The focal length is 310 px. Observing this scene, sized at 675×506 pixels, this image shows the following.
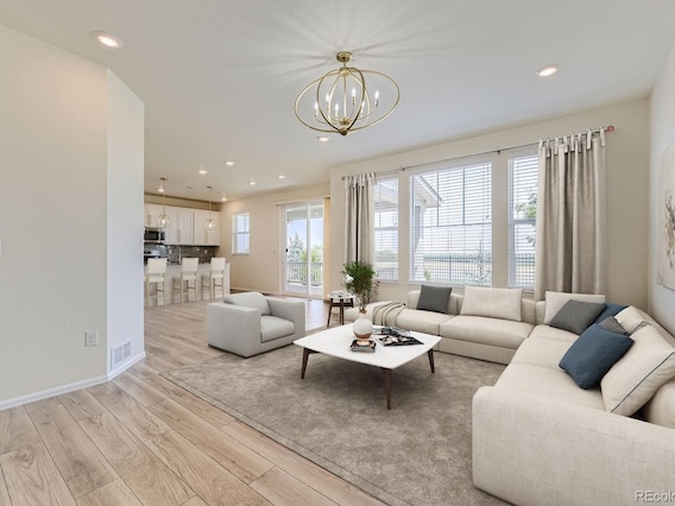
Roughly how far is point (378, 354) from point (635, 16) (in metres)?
3.10

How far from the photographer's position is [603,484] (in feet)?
4.01

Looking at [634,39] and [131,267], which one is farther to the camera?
[131,267]

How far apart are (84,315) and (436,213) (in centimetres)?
465

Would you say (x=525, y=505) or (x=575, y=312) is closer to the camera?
(x=525, y=505)

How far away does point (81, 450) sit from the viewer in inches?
71.4

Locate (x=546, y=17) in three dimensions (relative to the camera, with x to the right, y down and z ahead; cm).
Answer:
(147, -167, 221)

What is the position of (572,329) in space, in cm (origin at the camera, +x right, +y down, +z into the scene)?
(233, 76, 310)

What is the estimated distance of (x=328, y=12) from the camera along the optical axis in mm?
2117

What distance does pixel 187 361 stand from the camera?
3.31 metres

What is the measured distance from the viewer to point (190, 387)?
8.73 ft

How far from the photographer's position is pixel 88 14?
6.96 ft

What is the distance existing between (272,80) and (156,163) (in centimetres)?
394

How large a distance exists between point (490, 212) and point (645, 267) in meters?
1.76

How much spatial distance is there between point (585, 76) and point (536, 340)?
2.56m

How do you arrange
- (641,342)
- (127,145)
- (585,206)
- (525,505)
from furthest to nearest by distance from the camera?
(585,206) > (127,145) > (641,342) > (525,505)

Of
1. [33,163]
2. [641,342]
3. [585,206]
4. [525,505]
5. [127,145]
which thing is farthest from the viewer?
[585,206]

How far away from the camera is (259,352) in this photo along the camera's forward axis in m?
3.49

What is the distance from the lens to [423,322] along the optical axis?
3816 mm

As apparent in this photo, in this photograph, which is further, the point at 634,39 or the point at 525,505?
the point at 634,39

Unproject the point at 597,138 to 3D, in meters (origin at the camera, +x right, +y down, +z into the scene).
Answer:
(3.05, -1.35, 3.68)

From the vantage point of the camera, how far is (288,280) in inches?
335

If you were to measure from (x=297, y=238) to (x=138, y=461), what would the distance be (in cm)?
684
